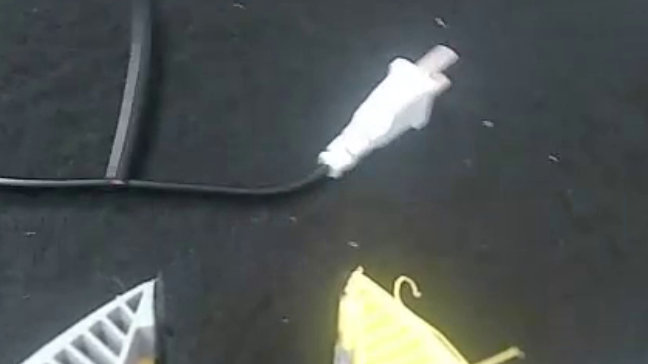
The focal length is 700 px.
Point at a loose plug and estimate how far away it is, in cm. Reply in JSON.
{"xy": [395, 107], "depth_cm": 21.2}
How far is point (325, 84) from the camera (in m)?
0.235
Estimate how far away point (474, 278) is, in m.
0.204
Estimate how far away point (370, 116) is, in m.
0.213
